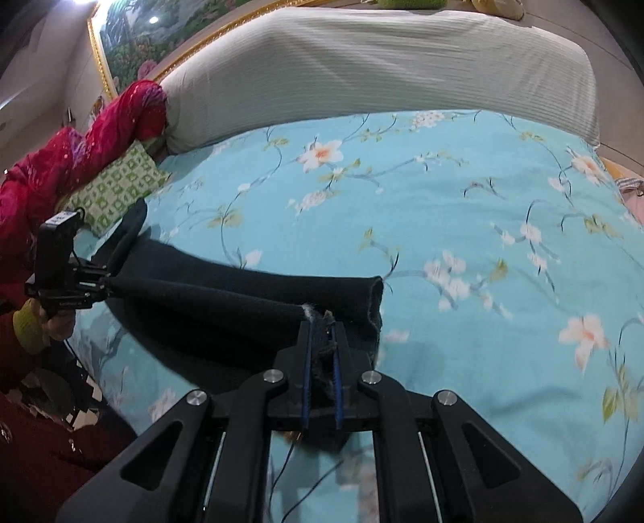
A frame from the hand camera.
Prompt: What's the as-the-crow-flies distance from the green patterned pillow seen at 117,189 to the grey striped bolster seen at 362,64?
Response: Around 0.806 m, point to point.

Prompt: closer to camera: the green patterned pillow seen at 117,189 or the grey striped bolster seen at 362,64?
Response: The grey striped bolster is nearer.

Prompt: In terms of distance from the camera, does the spot at pixel 292,122 exceed the spot at pixel 388,155?
Response: yes

